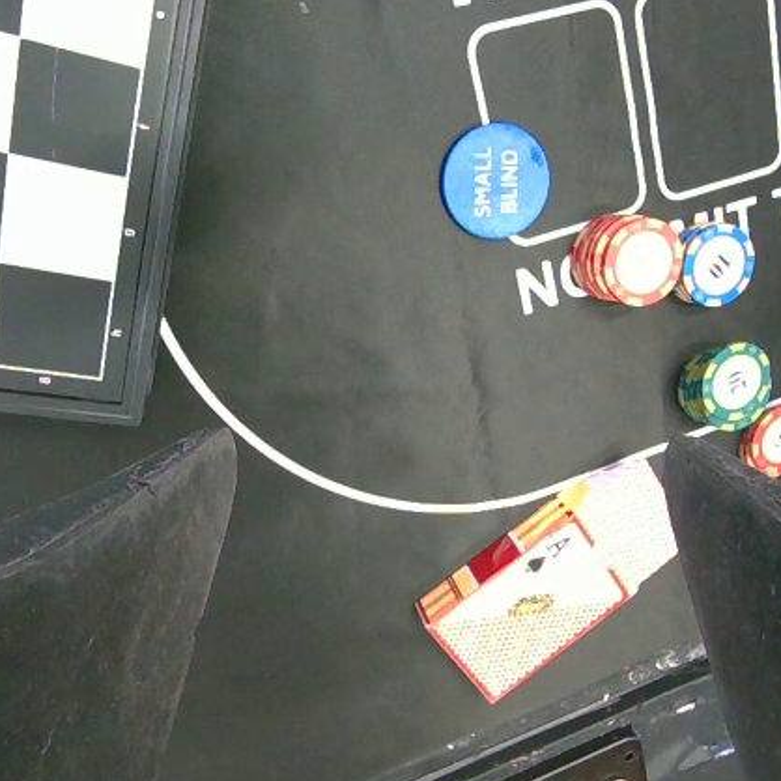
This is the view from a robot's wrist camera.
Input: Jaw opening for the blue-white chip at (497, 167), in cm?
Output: ~4.9 centimeters
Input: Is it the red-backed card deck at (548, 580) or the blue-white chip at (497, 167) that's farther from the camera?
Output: the red-backed card deck
